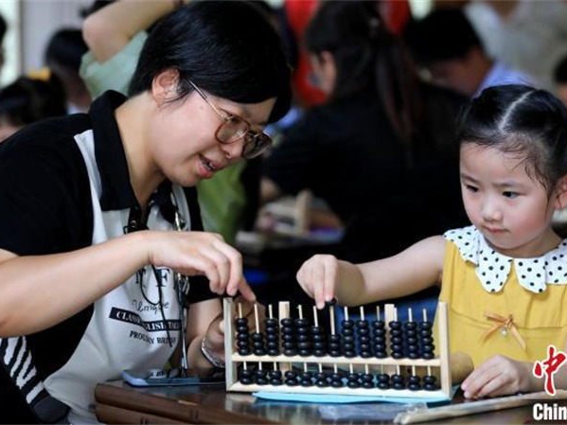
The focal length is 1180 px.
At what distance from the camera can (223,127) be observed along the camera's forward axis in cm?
221

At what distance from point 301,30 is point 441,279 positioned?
3681 millimetres

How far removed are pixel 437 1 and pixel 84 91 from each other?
3.42 m

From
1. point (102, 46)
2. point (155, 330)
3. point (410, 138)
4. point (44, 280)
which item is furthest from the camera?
point (410, 138)

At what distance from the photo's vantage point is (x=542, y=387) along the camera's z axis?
207 cm

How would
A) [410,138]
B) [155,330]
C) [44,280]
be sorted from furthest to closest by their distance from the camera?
[410,138] → [155,330] → [44,280]

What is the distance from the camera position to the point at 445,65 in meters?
5.62

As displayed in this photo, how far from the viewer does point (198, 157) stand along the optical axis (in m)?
2.24

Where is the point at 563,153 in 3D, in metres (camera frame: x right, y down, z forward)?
(0.56, -0.12, 2.36)

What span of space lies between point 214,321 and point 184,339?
133 millimetres

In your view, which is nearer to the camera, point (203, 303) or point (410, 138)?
point (203, 303)

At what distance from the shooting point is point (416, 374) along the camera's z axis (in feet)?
6.70

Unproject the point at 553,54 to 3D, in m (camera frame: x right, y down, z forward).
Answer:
(1.47, -0.86, 6.41)

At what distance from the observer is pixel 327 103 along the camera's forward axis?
4.19 m

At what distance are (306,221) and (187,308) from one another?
2.56 meters

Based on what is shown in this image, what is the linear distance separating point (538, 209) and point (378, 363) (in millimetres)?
516

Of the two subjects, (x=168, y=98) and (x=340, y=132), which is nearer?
(x=168, y=98)

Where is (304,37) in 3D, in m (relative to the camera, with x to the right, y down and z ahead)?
(0.08, -0.66, 4.44)

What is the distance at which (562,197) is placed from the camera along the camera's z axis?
2390 millimetres

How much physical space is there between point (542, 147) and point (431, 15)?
3.38m

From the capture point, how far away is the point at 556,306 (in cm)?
233

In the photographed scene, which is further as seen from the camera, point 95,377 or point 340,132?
point 340,132

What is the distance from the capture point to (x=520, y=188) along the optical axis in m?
2.29
